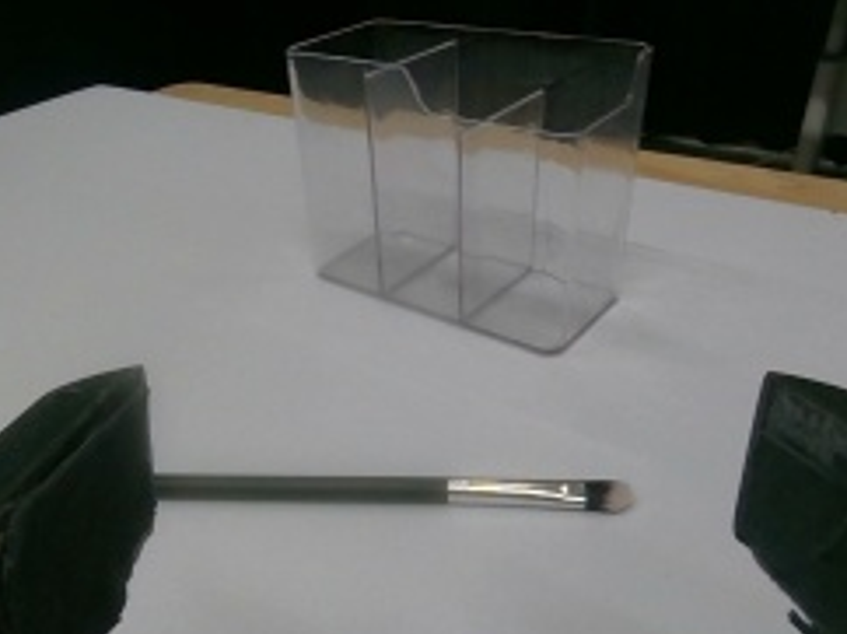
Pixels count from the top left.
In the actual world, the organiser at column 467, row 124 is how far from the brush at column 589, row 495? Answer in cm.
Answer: roughly 13.1 cm
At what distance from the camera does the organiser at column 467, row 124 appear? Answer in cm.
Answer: roughly 26.1 cm
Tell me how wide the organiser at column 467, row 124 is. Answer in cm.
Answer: roughly 13.1 cm
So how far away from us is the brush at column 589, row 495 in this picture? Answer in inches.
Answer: roughly 9.0 in
